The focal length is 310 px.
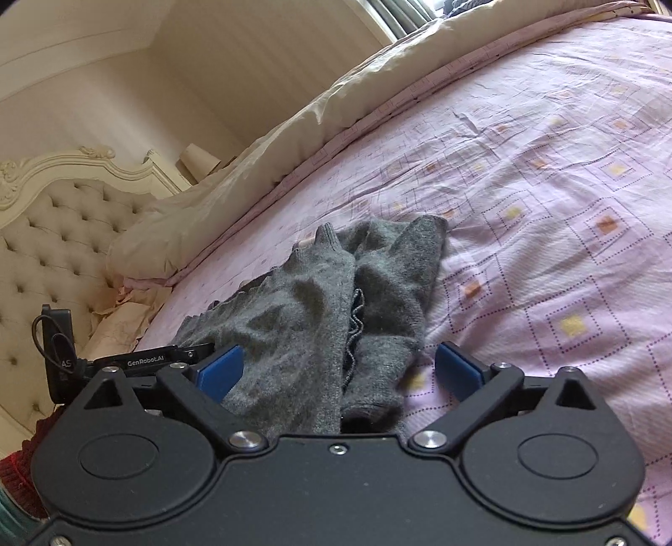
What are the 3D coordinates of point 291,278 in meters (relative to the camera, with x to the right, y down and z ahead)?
(-0.041, 0.003, 0.265)

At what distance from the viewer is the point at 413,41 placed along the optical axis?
0.51 m

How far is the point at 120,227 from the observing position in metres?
1.17

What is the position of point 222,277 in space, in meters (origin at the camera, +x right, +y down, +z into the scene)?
(-0.195, 0.004, 0.499)

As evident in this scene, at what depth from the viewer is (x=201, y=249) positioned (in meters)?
0.75

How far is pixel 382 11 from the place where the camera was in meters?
1.45

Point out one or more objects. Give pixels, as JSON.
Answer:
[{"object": "tufted cream headboard", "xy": [55, 234]}, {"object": "sweater", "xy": [318, 303]}]

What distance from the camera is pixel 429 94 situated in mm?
476

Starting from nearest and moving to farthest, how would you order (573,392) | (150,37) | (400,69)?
(573,392), (400,69), (150,37)

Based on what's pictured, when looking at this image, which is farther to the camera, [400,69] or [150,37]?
[150,37]

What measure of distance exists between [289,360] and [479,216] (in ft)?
0.47

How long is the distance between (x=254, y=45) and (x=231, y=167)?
1.22 m

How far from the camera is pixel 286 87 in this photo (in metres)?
1.84

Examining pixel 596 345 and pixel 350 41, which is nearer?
pixel 596 345

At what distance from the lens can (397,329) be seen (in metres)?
0.15

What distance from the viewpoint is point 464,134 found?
273 millimetres

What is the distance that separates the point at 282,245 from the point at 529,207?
0.977ft

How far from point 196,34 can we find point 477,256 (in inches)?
99.97
